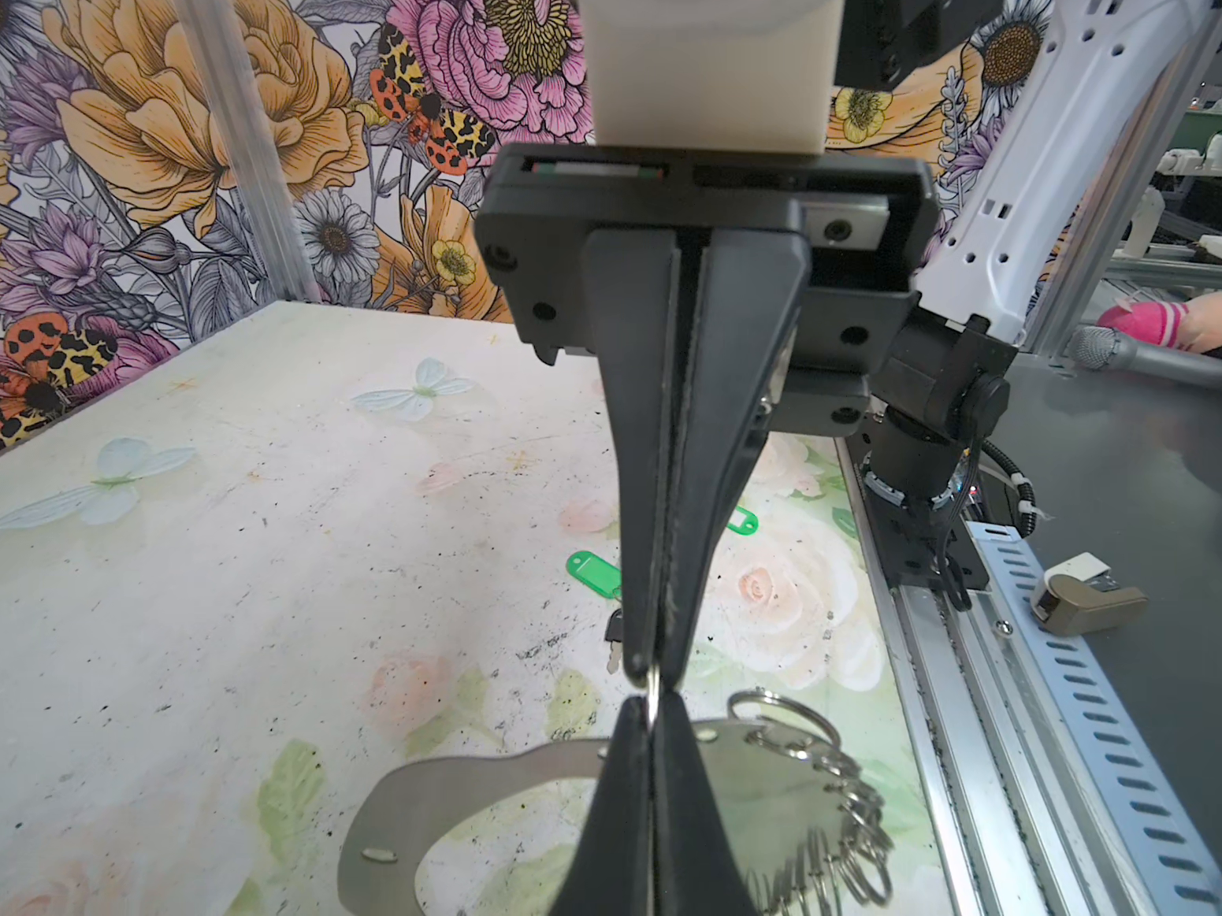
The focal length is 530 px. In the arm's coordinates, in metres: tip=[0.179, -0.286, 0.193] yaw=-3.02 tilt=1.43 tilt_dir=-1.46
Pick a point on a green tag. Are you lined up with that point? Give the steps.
Green tag: at (591, 569)
Where the gripper would land if lowered vertically: (657, 727)
Error right in the image ≈ -0.034 m
Error up in the image ≈ 0.206 m
Image right, in the arm's axes = (cos(yaw), sin(yaw)) = (cos(-3.02), sin(-3.02)) = (-0.993, -0.121)
Image up, in the arm's axes = (-sin(yaw), cos(yaw)) = (0.121, -0.993)
Move = error right × image right + error up × image up = -0.034 × (-0.993, -0.121) + 0.206 × (0.121, -0.993) = (0.059, -0.200) m
New position = tip + move = (0.179, -0.286) + (0.059, -0.200) = (0.238, -0.486) m
Length of the move = √(0.059² + (-0.200)²) = 0.209 m
Lined up (within 0.02 m)? 0.209 ≥ 0.02, so no
